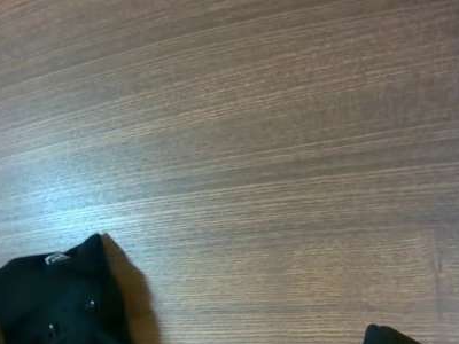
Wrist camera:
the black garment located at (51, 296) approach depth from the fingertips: 18.1 cm.
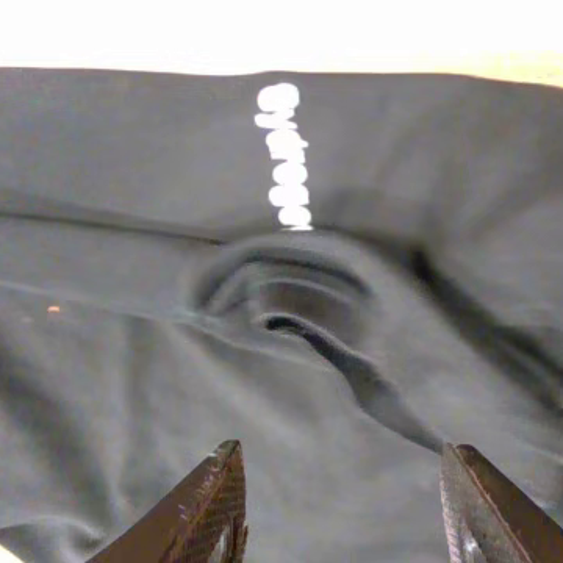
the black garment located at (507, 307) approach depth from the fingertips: 10.9 cm.
